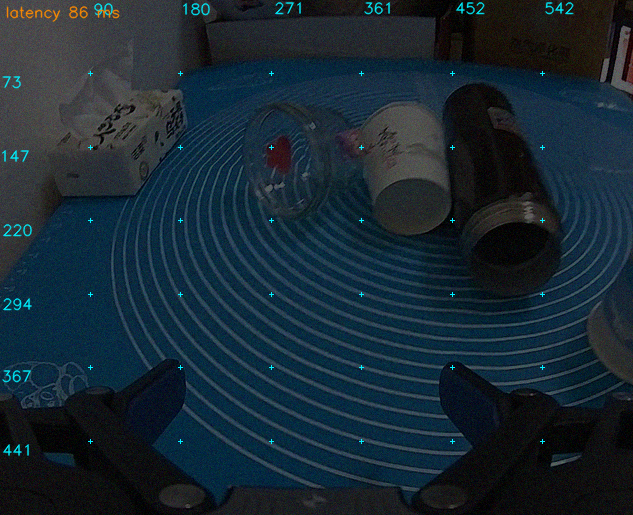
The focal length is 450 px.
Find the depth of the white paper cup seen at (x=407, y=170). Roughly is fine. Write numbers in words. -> Twenty-seven centimetres.
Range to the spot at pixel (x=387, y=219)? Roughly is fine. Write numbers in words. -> Twenty-nine centimetres.
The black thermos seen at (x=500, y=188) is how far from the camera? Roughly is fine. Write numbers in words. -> Twenty-three centimetres.
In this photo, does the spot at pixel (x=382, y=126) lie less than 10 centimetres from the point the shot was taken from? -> No.
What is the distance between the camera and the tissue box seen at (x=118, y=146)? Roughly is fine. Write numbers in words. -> Thirty-three centimetres.
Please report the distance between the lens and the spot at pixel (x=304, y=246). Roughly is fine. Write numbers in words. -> Thirty centimetres.
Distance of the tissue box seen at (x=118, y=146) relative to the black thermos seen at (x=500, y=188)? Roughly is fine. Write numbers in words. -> Twenty-nine centimetres.
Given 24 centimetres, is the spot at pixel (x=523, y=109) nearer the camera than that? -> No.
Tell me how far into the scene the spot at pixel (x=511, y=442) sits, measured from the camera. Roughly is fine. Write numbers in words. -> Seven centimetres.
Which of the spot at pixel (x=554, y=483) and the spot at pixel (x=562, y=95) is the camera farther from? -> The spot at pixel (x=562, y=95).
